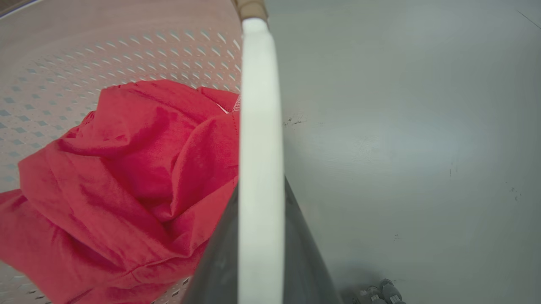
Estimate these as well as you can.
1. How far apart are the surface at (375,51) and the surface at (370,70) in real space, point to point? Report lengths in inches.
Looks like 1.1 in.
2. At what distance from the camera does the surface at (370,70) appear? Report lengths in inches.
The surface at (370,70) sits about 10.9 in away.
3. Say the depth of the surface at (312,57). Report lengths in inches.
Estimated at 11.2 in.
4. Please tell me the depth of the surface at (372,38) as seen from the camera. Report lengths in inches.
Roughly 10.9 in from the viewpoint.
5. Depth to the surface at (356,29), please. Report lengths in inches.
Approximately 10.9 in.
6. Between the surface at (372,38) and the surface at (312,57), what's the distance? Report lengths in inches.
Around 3.3 in.
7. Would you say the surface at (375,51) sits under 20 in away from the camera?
Yes
